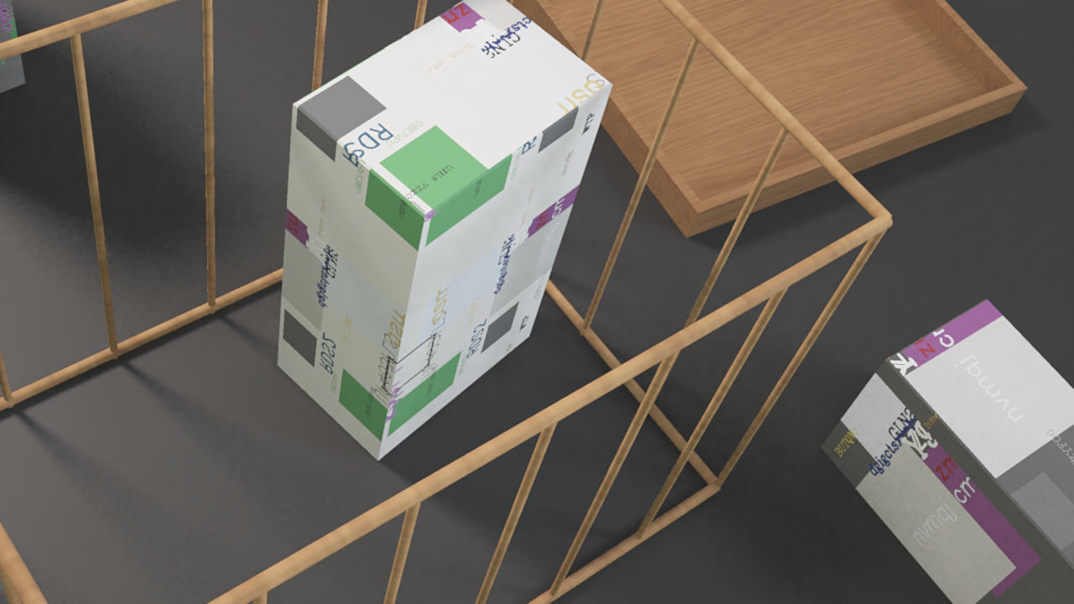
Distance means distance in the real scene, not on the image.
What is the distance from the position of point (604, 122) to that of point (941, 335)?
0.702 feet

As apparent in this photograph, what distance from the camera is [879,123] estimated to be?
726mm

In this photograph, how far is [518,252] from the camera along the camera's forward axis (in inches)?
20.47

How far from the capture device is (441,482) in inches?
13.66

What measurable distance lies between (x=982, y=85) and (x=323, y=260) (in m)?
0.434

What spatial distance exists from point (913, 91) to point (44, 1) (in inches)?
17.97

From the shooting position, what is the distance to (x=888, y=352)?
0.642m

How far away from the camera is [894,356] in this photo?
54.5 cm

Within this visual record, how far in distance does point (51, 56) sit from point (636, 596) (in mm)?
374

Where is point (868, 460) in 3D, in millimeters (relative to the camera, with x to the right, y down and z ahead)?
(141, 68, 579)

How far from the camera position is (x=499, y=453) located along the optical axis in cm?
35.6

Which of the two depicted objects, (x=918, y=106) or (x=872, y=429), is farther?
(x=918, y=106)

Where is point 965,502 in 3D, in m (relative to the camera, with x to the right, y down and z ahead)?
(0.170, 0.079, 0.539)

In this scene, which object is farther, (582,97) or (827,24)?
(827,24)

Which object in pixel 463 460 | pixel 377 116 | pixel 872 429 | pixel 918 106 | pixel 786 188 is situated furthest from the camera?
pixel 918 106

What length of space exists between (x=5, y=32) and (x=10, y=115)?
40 mm

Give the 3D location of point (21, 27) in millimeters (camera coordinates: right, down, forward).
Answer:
(-249, -133, 657)

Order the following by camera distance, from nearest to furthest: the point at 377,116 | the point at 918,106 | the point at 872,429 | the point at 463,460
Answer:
the point at 463,460
the point at 377,116
the point at 872,429
the point at 918,106

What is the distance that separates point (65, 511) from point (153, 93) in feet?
0.720

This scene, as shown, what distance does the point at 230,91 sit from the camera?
2.159 ft

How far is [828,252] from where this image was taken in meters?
0.415

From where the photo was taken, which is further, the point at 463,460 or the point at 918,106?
the point at 918,106

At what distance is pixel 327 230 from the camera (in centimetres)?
47.7
